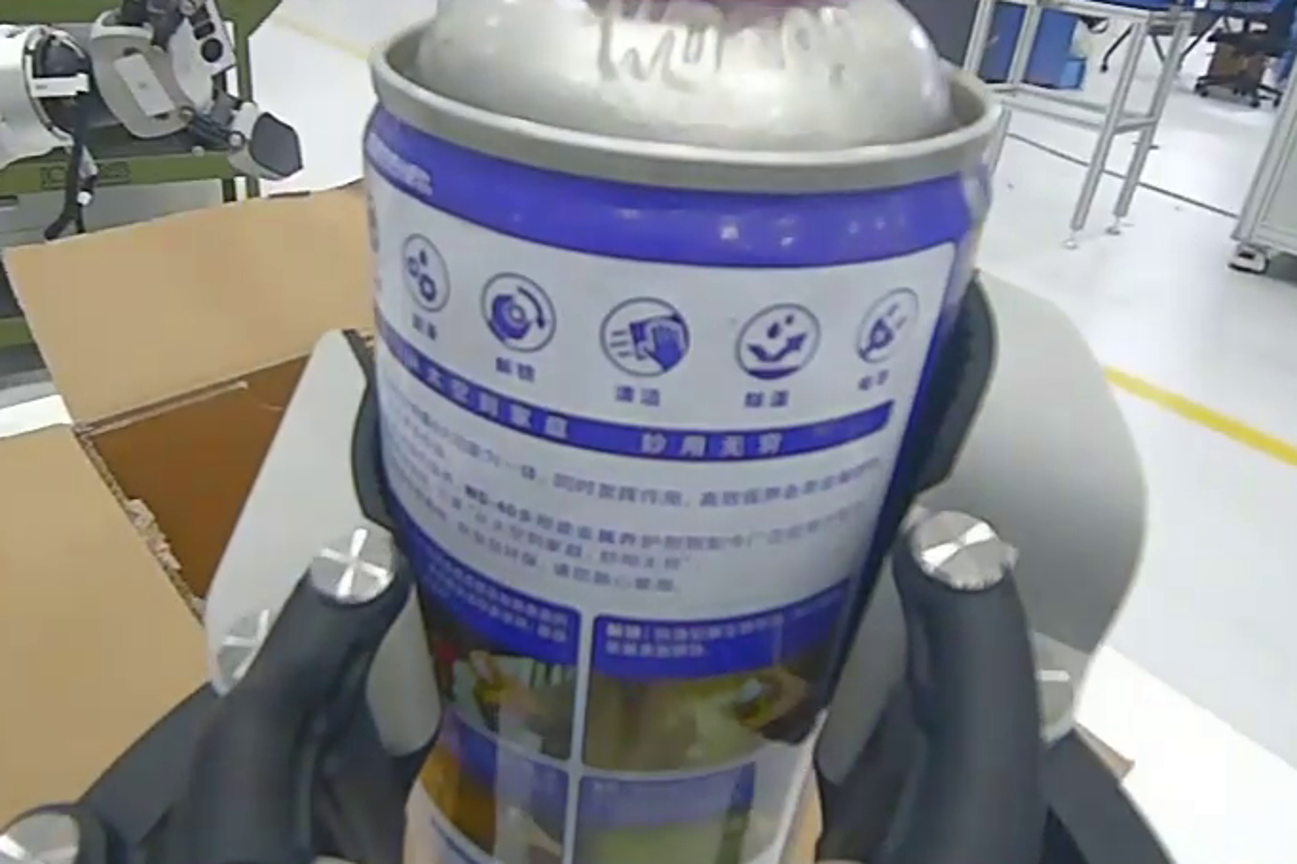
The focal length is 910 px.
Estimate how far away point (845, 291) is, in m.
0.077
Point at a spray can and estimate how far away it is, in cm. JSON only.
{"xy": [676, 183], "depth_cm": 7.0}
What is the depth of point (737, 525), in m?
0.084
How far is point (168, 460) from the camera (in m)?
0.479
